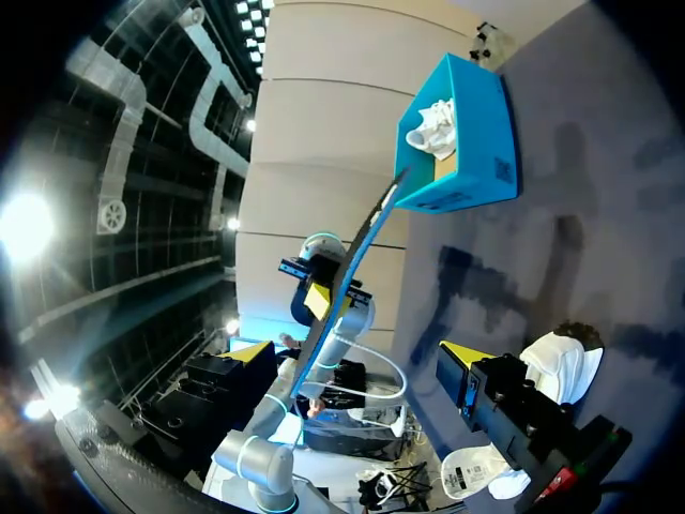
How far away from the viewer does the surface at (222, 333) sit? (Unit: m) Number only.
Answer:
5.35
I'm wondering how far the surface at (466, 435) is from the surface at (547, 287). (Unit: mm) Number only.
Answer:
356
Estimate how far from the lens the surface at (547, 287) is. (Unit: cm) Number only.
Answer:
25
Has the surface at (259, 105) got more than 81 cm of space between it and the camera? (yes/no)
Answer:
Yes.
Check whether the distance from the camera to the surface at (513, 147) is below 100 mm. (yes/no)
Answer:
No.
